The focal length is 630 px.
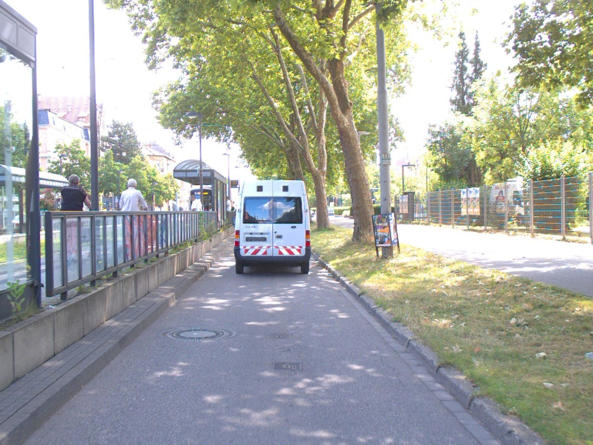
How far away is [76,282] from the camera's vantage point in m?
7.21

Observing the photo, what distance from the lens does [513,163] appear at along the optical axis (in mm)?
32401

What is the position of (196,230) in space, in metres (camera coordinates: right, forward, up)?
(-3.16, 19.94, -0.25)

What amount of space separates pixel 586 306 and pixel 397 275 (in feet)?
18.1

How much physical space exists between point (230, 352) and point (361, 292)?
495 cm

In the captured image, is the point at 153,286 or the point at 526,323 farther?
the point at 153,286

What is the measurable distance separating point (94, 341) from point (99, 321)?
37.2 inches

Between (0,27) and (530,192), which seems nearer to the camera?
(0,27)

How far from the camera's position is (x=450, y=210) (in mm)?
33974

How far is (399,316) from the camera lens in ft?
28.8

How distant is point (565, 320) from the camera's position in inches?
314

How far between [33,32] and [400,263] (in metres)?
11.7

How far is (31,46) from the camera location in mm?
6047

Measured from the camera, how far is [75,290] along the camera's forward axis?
7.64 metres

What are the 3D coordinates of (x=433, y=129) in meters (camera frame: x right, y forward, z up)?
(9.09, 42.27, 5.86)

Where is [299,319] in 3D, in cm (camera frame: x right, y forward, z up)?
(4, 920, -134)

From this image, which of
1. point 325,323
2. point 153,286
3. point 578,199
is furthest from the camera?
point 578,199

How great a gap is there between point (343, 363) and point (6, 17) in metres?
4.49

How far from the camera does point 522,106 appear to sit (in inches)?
1229

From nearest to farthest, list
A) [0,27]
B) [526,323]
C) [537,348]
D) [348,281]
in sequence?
[0,27] → [537,348] → [526,323] → [348,281]

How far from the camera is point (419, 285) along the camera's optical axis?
1208cm

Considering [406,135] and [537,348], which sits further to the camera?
[406,135]

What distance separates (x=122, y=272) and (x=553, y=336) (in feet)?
19.8
